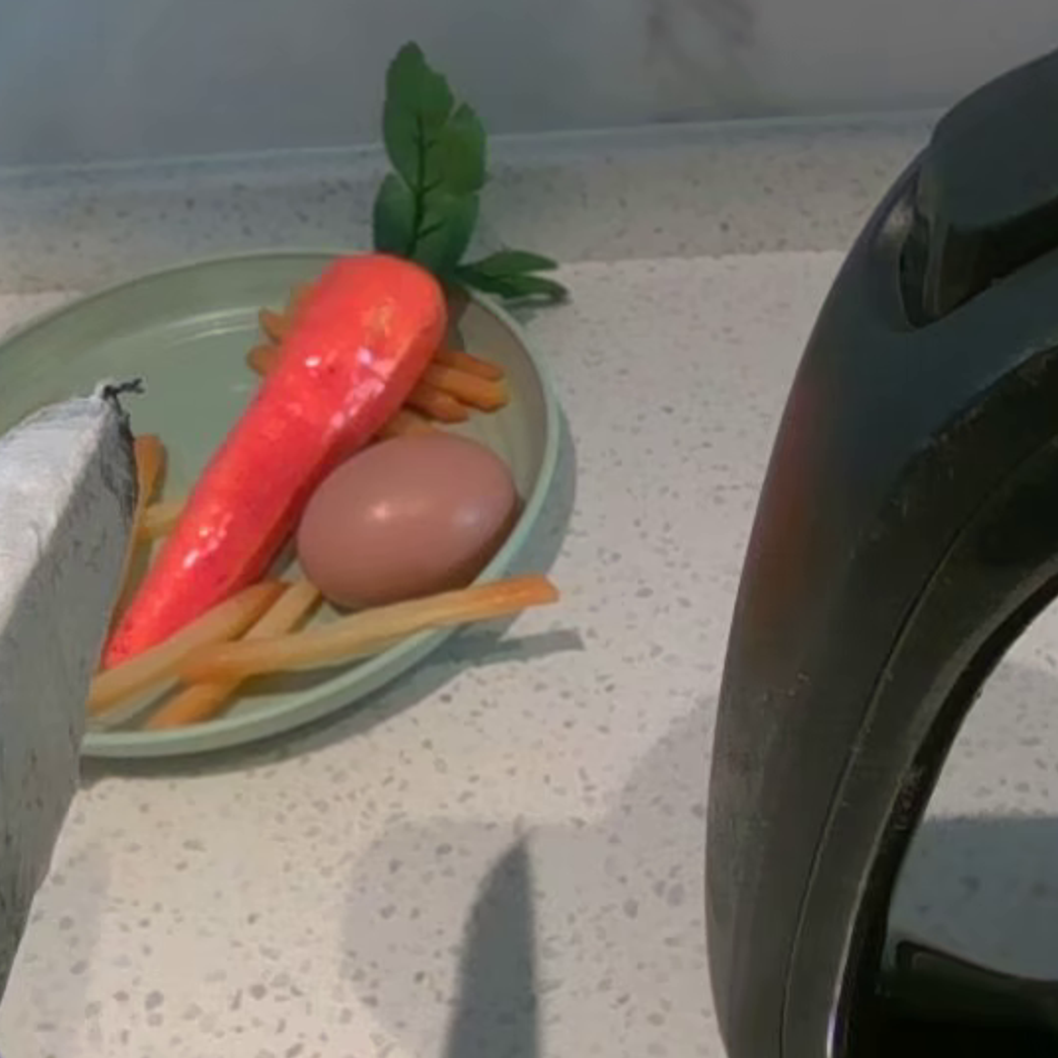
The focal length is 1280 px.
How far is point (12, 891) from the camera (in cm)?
9.9
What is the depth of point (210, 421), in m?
0.409
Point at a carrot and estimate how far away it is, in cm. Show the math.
Location: (376, 318)
Endpoints: (193, 619), (408, 262)
Size in the image = √((408 - 193)² + (619 - 262)²) = 417 px
Physical size ≈ 12.1 cm
Depth = focal length × physical size / size in the image = 1280 × 12.1 / 417 = 37.1 cm
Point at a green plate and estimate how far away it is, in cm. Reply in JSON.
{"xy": [164, 328], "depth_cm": 43.2}
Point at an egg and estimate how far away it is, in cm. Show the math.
Location: (409, 512)
Endpoints: (297, 545), (515, 490)
Size in the image = √((515 - 297)² + (545 - 490)²) = 225 px
Physical size ≈ 5.8 cm
Depth = focal length × physical size / size in the image = 1280 × 5.8 / 225 = 33.0 cm
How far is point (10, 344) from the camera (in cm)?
41.5
